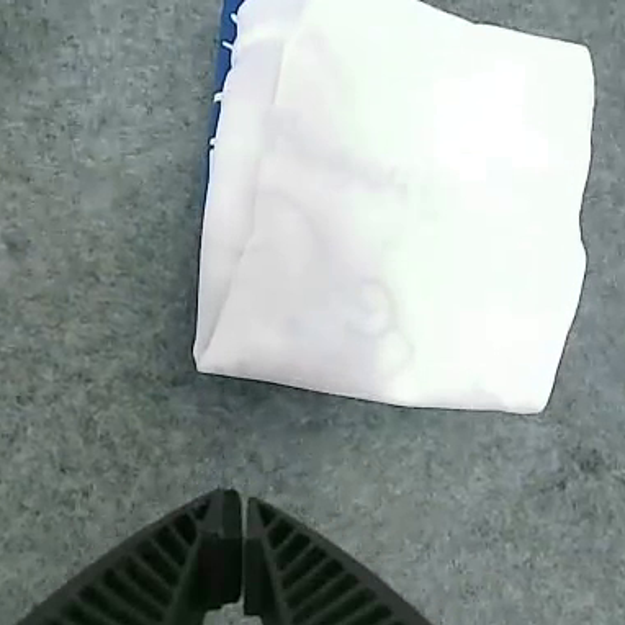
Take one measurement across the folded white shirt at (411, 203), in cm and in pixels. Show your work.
Actual span ≈ 15.0 cm
Edge pixels: (206, 187), (579, 217)
Apparent span = √((579 − 206)² + (217 − 187)²) = 374 px
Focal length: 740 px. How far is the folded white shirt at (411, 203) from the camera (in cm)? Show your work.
Depth = focal length × actual span ÷ apparent span = 740 × 15.0 ÷ 374 = 29.7 cm
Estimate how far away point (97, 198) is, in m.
0.311
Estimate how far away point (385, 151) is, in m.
0.282
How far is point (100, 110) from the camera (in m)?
0.317
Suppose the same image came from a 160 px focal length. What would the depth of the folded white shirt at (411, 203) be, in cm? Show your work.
Depth = focal length × actual span ÷ apparent span = 160 × 15.0 ÷ 374 = 6.4 cm
